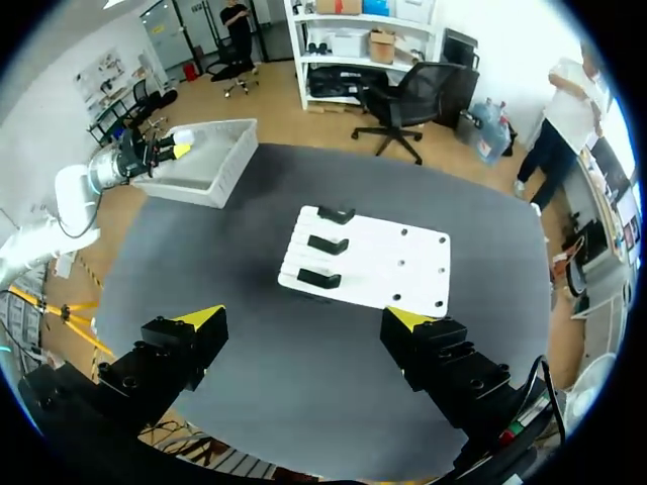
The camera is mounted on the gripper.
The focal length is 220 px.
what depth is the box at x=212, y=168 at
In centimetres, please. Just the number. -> 51.5
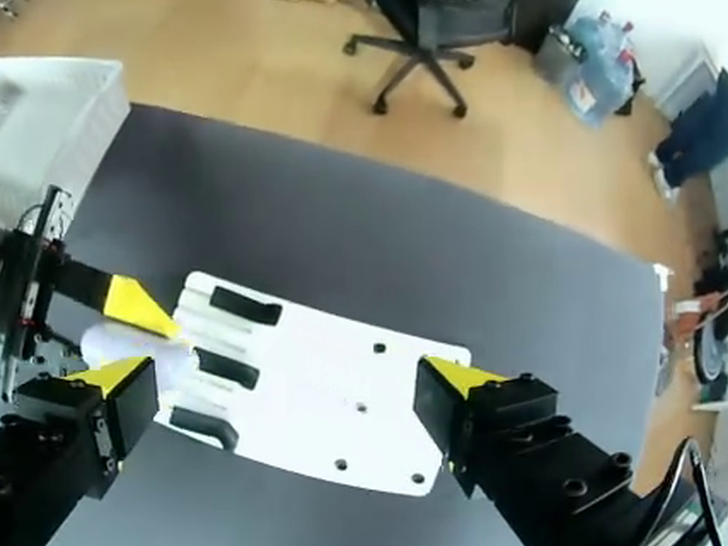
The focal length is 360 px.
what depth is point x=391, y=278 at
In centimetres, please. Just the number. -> 37.3
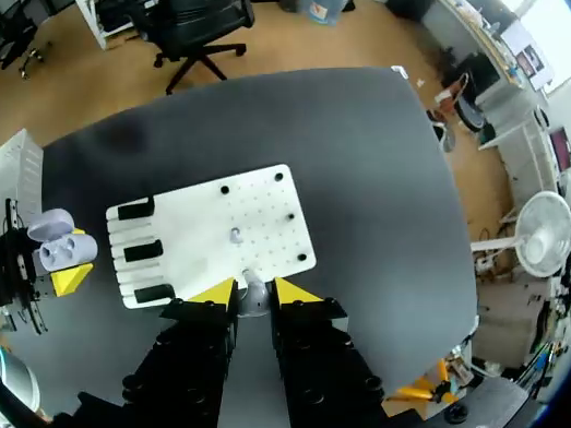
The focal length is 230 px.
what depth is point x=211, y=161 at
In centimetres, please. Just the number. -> 33.3
